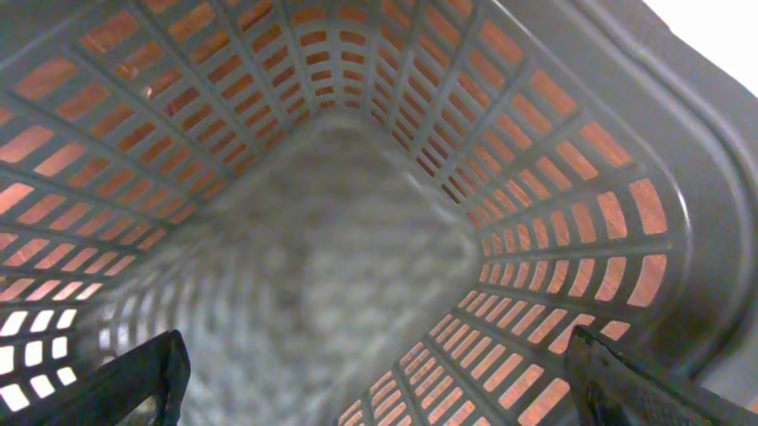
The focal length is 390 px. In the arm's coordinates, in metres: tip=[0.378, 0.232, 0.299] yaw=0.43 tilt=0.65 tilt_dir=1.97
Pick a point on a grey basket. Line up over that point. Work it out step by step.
Grey basket: at (569, 178)
Going straight down, the gripper lands at: (371, 305)
Offset right in the picture ≈ 0.109 m
Offset up in the picture ≈ 0.078 m
Picture right, in the arm's axes = (cos(yaw), sin(yaw)) = (cos(0.43), sin(0.43)) = (0.909, 0.417)
Picture up, in the arm's axes = (-sin(yaw), cos(yaw)) = (-0.417, 0.909)
Move = offset right × picture right + offset up × picture up = 0.109 × (0.909, 0.417) + 0.078 × (-0.417, 0.909) = (0.067, 0.116) m
Goal = tip + move = (0.378, 0.232) + (0.067, 0.116) = (0.445, 0.348) m
Length of the move = √(0.067² + 0.116²) = 0.134 m
Already lined up (within 0.02 m)? 0.134 ≥ 0.02, so no
